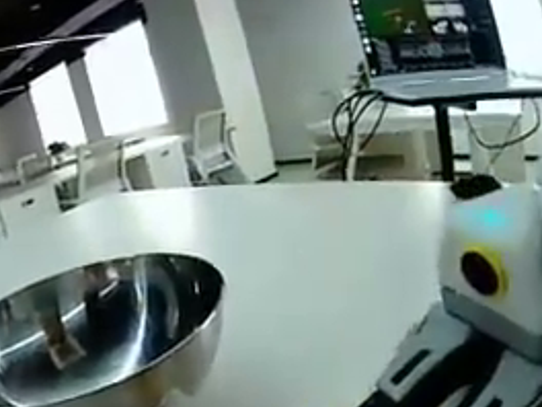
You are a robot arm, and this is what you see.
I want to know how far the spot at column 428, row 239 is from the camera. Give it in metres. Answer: 0.51 metres
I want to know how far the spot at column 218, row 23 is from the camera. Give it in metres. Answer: 4.09 metres
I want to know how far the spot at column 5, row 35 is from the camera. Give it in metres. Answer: 4.32 metres
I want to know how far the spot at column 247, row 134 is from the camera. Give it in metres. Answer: 4.32 metres
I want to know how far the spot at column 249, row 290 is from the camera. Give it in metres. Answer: 0.45 metres
